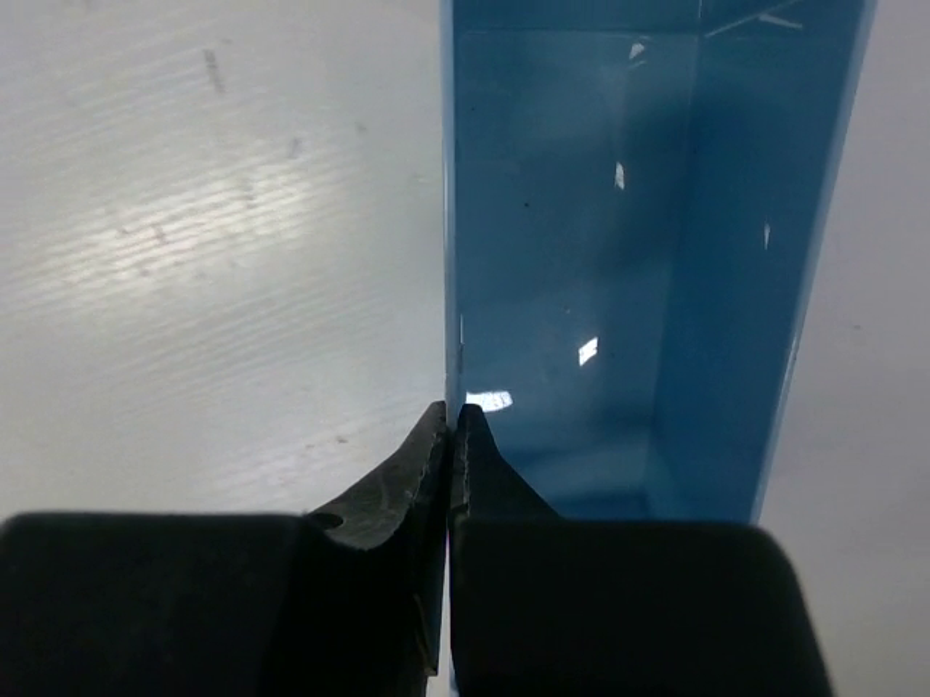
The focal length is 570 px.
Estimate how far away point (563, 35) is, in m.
0.159
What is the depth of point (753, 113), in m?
0.150
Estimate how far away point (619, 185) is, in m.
0.174
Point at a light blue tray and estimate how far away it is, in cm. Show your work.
Position in the image: (644, 145)
Edge pixels: (448, 260), (814, 260)
Size in the image = 814 - 448 = 366 px
Real size ≈ 10.1 cm
Distance = focal length * real size / size in the image = 570 * 10.1 / 366 = 15.7 cm
